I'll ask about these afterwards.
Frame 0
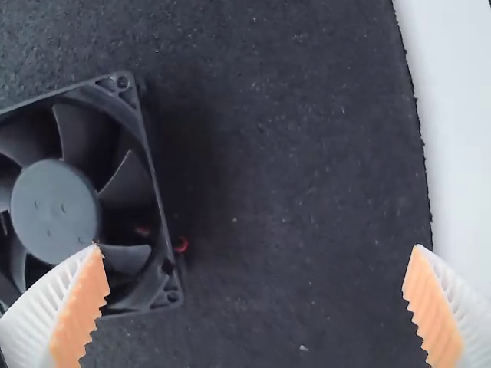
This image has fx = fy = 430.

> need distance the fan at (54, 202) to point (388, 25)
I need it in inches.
About 6.7 in.
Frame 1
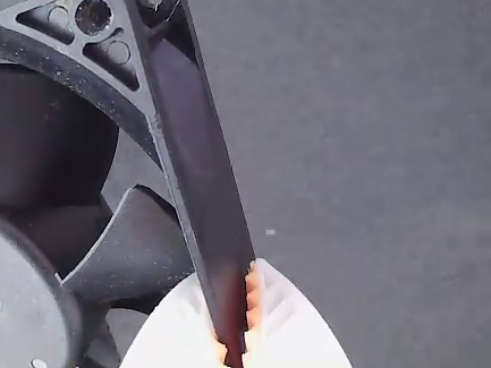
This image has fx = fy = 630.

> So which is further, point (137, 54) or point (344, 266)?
Point (344, 266).
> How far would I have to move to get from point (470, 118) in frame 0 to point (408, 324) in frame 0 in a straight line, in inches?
About 4.8 in.
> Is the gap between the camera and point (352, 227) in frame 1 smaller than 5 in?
No.
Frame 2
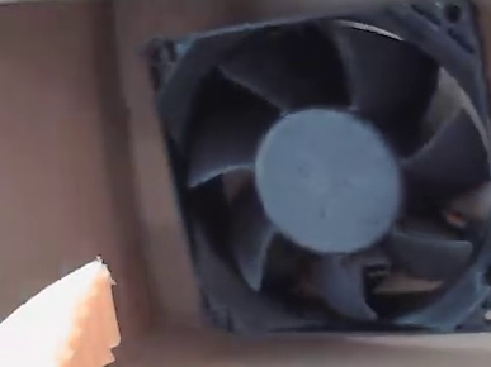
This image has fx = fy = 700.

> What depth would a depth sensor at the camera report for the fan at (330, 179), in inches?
About 7.5 in.
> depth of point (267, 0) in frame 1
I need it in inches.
About 13.3 in.
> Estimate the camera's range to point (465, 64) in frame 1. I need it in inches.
About 12.1 in.
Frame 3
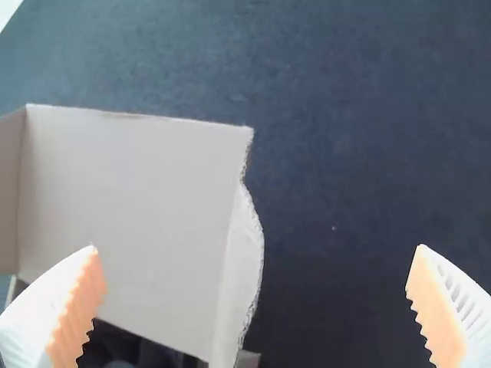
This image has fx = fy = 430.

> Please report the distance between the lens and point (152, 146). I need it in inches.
About 8.2 in.
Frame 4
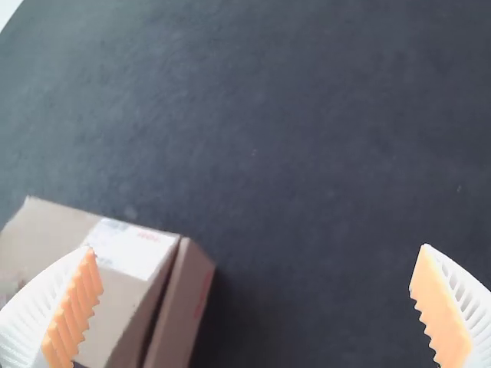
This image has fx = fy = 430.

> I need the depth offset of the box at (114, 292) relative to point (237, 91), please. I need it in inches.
About -7.1 in.
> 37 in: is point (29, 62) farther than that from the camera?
No.
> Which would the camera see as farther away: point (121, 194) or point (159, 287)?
Point (121, 194).
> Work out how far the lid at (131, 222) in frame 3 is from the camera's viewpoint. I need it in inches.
About 8.6 in.
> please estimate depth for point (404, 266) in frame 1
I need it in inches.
About 12.4 in.
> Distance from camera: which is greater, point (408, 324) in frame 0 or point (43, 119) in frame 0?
Point (408, 324) in frame 0.
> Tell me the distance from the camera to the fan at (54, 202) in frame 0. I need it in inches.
About 5.9 in.
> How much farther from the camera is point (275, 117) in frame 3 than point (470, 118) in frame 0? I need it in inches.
6.3 in.
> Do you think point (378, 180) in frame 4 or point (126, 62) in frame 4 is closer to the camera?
Point (378, 180) in frame 4.
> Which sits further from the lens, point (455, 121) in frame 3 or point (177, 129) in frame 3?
Point (455, 121) in frame 3.
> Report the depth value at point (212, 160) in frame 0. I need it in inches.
About 7.3 in.
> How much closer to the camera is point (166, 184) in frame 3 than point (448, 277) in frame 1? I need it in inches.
4.0 in.
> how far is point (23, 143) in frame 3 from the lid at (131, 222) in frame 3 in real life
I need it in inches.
About 4.0 in.
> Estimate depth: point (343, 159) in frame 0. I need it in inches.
About 7.5 in.
